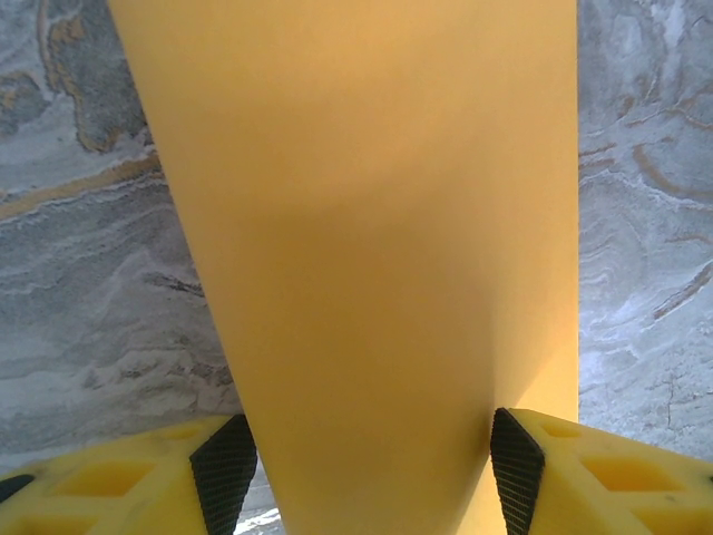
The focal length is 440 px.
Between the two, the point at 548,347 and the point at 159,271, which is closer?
the point at 159,271

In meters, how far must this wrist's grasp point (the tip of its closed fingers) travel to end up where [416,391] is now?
0.013

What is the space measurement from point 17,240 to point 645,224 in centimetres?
13.6

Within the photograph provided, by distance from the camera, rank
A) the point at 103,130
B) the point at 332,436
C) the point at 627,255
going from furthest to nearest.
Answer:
the point at 627,255, the point at 332,436, the point at 103,130

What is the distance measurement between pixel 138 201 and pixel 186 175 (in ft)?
0.034

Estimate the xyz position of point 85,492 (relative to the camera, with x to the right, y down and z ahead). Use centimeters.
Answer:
(-4.1, 3.3, 6.4)

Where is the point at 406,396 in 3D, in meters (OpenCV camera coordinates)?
(0.009, 0.027, 0.092)

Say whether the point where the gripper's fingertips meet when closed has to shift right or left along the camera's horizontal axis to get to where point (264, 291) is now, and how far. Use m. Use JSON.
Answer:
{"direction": "left", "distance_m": 0.018}

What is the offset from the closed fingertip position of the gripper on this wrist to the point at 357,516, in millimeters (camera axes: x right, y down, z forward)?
(-2, 21, 6)

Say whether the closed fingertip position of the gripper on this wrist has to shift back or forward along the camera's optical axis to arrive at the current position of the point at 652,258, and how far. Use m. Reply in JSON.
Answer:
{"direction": "forward", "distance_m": 0.024}

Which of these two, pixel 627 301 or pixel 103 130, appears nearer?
pixel 103 130

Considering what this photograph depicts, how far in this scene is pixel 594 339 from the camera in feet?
0.389

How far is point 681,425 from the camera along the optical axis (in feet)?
0.475

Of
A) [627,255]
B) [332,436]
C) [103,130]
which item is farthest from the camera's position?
[627,255]

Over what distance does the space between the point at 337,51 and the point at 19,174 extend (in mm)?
53

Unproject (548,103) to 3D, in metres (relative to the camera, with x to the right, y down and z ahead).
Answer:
(0.038, -0.034, 0.089)

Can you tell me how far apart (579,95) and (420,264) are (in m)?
0.052

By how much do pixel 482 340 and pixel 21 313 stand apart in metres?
0.088

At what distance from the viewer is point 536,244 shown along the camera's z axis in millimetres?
98

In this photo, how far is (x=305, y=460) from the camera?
0.298ft

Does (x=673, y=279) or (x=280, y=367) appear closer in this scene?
(x=280, y=367)

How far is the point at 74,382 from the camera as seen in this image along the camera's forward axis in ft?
0.255

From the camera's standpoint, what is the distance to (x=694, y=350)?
0.135m

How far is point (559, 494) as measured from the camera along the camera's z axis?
0.063 meters

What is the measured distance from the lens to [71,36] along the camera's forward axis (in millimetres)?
63

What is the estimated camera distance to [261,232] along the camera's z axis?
0.074 m
